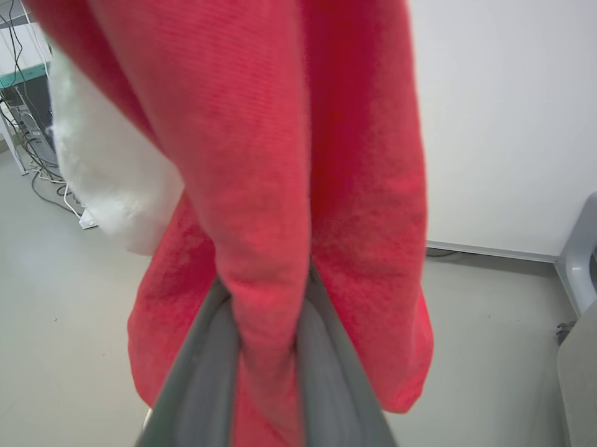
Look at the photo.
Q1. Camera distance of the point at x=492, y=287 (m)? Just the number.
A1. 0.705

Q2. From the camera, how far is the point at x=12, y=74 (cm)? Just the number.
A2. 115.3

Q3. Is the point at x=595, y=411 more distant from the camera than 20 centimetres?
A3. yes

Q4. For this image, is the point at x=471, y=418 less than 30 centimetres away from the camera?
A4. no

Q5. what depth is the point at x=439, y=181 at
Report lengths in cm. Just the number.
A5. 63.3

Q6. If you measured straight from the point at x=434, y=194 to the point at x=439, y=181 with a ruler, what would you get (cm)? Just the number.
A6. 3.1

